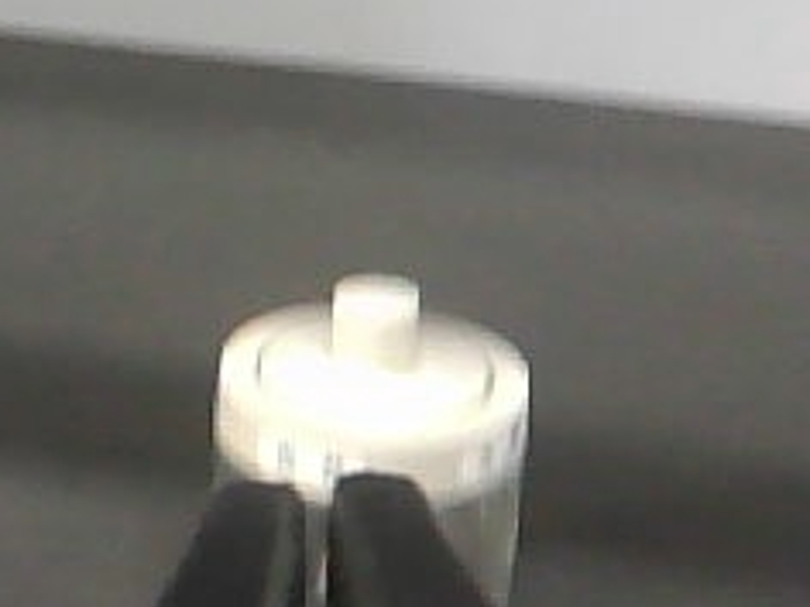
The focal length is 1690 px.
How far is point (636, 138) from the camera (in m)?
0.91
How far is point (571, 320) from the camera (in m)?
0.68
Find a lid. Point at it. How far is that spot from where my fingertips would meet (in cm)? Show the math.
Where the fingertips would meet: pixel (325, 606), depth ≈ 12.0 cm
Lid: pixel (341, 389), depth ≈ 42.3 cm
Ahead = object depth - fingertip depth = 42.3 - 12.0 = 30.3 cm
Right of the fingertips ≈ 0.4 cm
Down from the fingertips ≈ 2.1 cm
Total distance = sqrt(ahead^2 + right^2 + down^2) = sqrt(30.3^2 + 0.4^2 + 2.1^2) = 30.4 cm
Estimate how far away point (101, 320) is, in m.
0.66
